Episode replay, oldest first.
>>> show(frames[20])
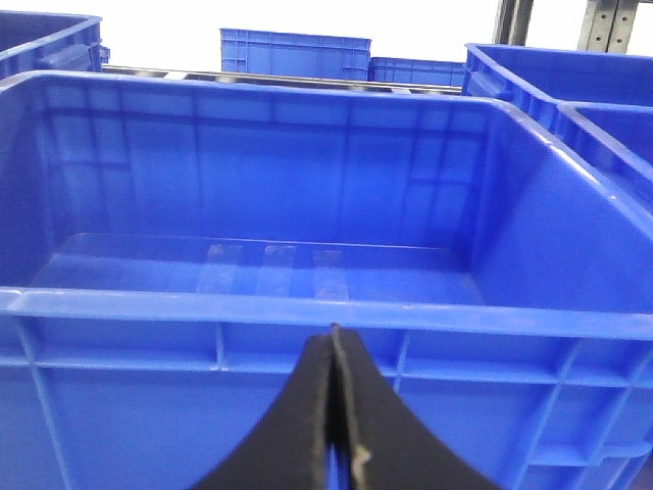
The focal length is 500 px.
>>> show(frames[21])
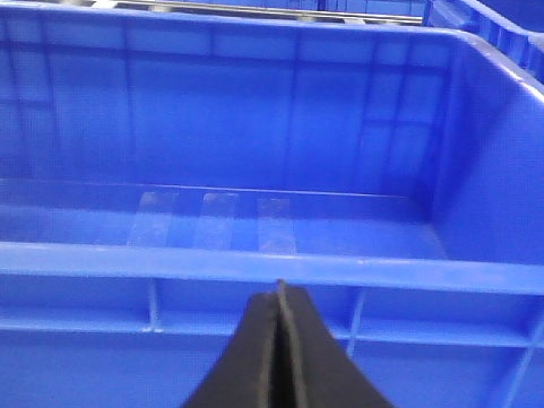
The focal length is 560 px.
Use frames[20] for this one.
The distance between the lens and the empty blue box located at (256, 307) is 17.8 cm.
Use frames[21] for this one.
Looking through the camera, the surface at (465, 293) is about 19.0 cm away.
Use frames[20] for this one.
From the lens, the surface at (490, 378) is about 19.7 cm away.
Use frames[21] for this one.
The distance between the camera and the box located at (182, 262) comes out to 17.7 cm.
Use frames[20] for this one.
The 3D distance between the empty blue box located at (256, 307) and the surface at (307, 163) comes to 31.2 cm.
